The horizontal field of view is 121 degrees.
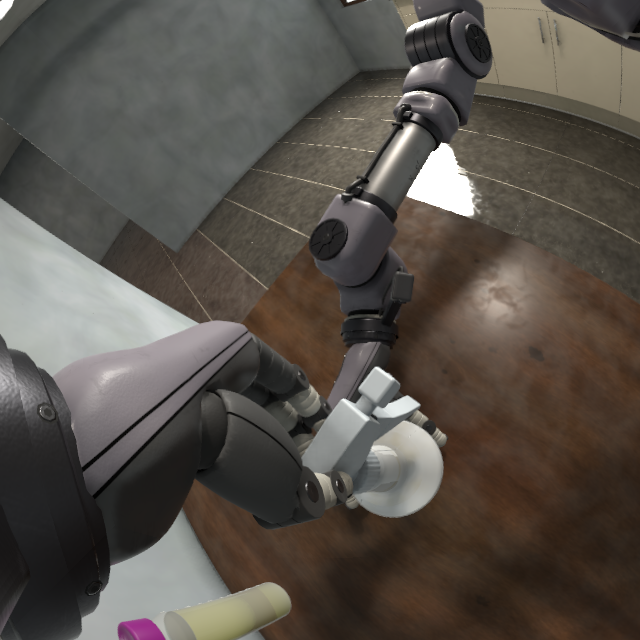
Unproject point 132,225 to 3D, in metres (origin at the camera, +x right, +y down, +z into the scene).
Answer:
(-3.184, -1.605, 4.303)

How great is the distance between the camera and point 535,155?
1216 millimetres

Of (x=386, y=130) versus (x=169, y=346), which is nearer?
(x=169, y=346)

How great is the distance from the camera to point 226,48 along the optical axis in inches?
72.92

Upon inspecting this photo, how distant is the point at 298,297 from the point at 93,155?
8.279 feet

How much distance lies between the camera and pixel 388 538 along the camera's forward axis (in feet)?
0.943

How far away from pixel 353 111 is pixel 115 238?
15.651 ft

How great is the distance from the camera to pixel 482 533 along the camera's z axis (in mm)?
240

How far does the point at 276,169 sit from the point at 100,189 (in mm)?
1554

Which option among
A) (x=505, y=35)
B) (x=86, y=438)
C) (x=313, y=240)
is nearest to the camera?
(x=86, y=438)

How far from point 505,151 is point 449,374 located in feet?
5.556

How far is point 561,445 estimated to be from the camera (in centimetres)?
23.8

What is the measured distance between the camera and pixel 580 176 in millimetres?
1033

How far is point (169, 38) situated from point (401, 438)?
3059 mm

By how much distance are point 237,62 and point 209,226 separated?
63.71 inches

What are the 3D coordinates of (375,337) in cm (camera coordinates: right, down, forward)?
(5.7, 1.8, 30.6)

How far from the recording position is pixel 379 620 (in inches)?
9.26

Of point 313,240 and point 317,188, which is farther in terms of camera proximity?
point 317,188

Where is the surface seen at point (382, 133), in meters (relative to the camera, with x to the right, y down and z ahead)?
(0.462, -1.378, 1.919)

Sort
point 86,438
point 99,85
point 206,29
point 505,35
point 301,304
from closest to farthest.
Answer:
1. point 86,438
2. point 301,304
3. point 505,35
4. point 99,85
5. point 206,29

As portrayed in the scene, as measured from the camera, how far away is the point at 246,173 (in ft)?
8.817

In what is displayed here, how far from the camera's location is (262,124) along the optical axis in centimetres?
250.9
